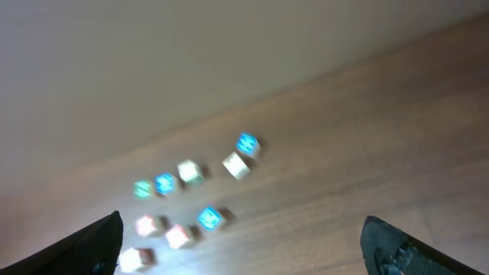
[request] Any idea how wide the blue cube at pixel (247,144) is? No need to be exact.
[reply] Approx. 2 inches.
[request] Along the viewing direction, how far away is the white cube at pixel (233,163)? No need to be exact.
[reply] Approx. 18 inches.
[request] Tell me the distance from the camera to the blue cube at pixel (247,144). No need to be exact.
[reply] Approx. 18 inches.
